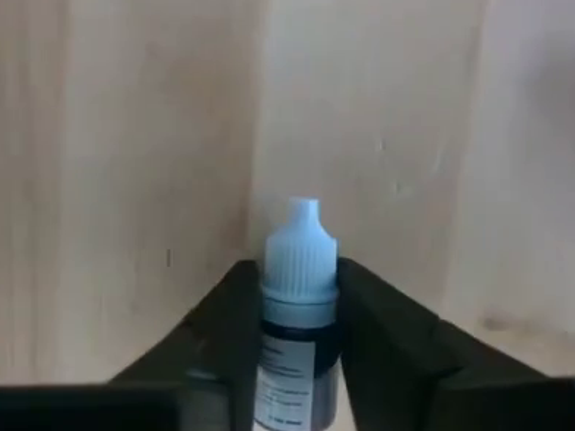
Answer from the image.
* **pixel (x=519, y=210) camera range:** 106mm
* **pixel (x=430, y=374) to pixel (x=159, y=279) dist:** 65mm
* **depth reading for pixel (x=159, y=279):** 107mm
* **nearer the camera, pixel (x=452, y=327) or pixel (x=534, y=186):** Pixel (x=452, y=327)
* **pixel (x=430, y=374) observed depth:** 65mm
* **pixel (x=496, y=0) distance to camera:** 98mm
